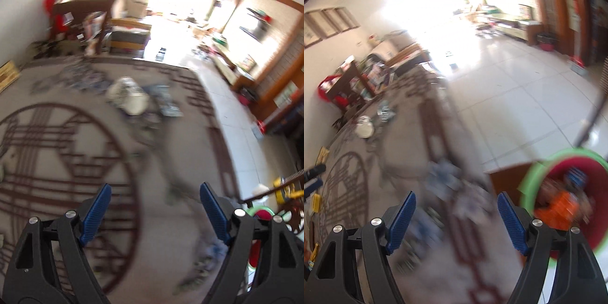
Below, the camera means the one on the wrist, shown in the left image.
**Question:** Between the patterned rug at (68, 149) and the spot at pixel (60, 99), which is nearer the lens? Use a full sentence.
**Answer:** Of the patterned rug at (68, 149) and the spot at pixel (60, 99), the one nearer the lens is the patterned rug at (68, 149).

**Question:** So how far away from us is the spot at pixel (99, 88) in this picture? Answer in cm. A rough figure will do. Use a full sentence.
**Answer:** The spot at pixel (99, 88) is at a depth of 32 cm.

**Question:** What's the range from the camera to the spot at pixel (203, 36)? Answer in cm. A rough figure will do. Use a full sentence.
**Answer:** The range from the camera to the spot at pixel (203, 36) is 293 cm.

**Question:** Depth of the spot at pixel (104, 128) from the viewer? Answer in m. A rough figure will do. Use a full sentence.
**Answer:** The spot at pixel (104, 128) has a depth from the camera of 0.27 m.

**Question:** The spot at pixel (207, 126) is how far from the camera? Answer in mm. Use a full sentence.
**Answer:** The distance between the lens and the spot at pixel (207, 126) is 348 mm.

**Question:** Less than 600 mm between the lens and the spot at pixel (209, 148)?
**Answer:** Yep.

